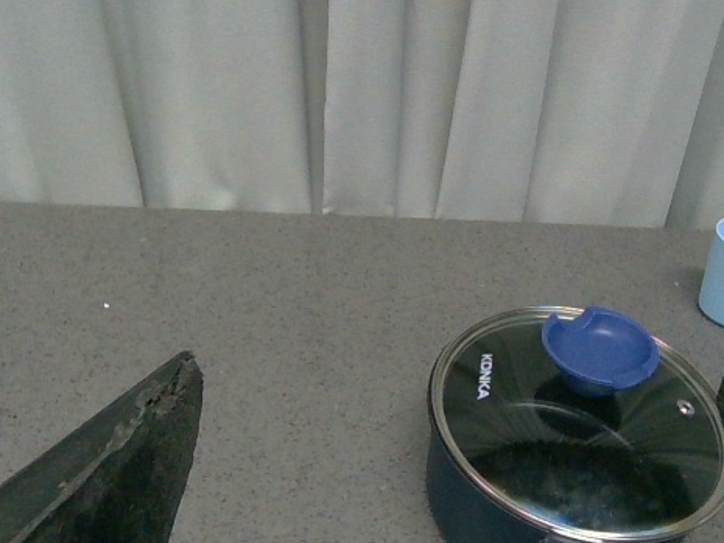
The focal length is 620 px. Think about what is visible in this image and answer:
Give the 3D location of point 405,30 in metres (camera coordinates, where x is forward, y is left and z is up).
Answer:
(0.582, -0.042, 0.228)

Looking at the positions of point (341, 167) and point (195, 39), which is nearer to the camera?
point (195, 39)

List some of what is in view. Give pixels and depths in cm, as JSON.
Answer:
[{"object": "pot", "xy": [576, 478], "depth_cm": 31.2}]

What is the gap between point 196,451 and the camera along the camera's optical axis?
1.393 ft

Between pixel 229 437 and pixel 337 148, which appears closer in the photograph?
pixel 229 437

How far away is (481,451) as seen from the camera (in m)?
0.325

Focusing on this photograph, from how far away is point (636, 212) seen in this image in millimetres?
694

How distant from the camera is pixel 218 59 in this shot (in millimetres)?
594

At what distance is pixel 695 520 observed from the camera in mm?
294

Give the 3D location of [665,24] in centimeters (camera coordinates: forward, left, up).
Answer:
(56.1, -28.5, 23.3)

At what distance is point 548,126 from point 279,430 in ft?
1.365

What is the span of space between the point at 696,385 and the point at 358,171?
399 mm

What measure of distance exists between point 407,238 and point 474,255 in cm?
7.3

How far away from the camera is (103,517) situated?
7.4 cm

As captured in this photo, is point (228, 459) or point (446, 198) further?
point (446, 198)

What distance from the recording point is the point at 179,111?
634mm

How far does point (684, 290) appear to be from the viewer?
603 millimetres

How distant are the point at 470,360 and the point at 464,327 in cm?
16.4
